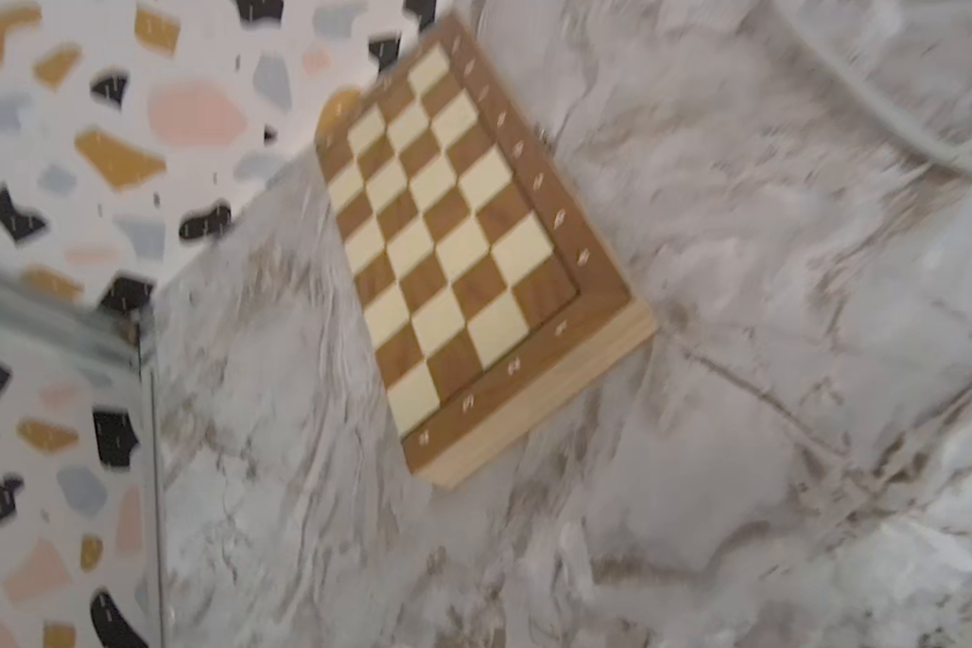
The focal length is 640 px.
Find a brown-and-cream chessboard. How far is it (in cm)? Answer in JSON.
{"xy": [466, 237], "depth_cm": 29.6}
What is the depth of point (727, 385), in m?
0.242
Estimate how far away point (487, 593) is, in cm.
26.1
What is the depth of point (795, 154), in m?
0.262
